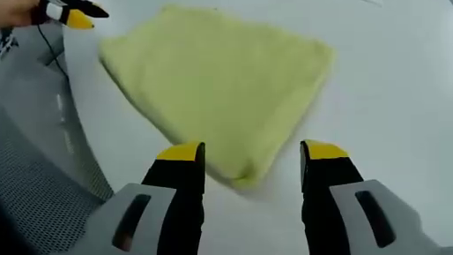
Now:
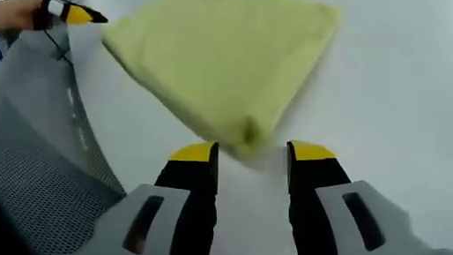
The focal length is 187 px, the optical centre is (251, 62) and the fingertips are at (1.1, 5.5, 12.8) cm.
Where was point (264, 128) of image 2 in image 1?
[260, 166]
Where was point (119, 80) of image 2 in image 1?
[117, 103]
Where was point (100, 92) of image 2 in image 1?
[99, 113]
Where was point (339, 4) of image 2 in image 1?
[334, 40]
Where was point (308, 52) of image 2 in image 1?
[303, 93]
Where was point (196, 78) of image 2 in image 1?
[191, 112]
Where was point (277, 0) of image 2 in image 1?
[274, 34]
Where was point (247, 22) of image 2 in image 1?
[240, 56]
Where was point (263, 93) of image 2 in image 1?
[256, 132]
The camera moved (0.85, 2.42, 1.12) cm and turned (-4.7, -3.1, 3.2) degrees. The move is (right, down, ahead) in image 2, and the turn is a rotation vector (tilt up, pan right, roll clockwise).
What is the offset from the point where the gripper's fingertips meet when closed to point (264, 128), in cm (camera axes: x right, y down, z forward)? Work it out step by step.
In image 1: (260, 166)
Lens distortion: too large to triangulate
Depth by eye ≈ 13.9 cm
Right of the camera ≈ 1.0 cm
Down from the camera ≈ 5.1 cm
Offset = (right, down, depth) − fingertips = (1.0, 5.1, 13.9) − (1.1, 5.5, 12.8) = (-0.1, -0.4, 1.1) cm
Would closing now pinch that exact spot? maybe
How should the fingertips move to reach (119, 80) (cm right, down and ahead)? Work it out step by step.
In image 1: (117, 103)
Lens distortion: too large to triangulate
Depth by eye ≈ 20.6 cm
Right of the camera ≈ -17.9 cm
Down from the camera ≈ 2.5 cm
Offset = (right, down, depth) − fingertips = (-17.9, 2.5, 20.6) − (1.1, 5.5, 12.8) = (-19.0, -3.0, 7.8) cm
Would closing now pinch that exact spot? no
